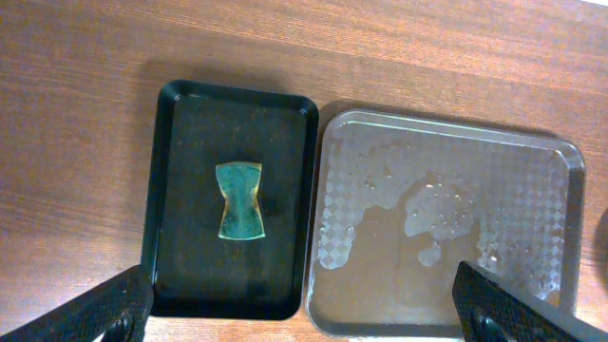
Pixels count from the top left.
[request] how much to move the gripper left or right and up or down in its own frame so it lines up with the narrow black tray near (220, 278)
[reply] Move 4.2 inches left and 8.8 inches down.
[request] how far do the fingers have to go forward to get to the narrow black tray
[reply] Looks like 8.7 inches.
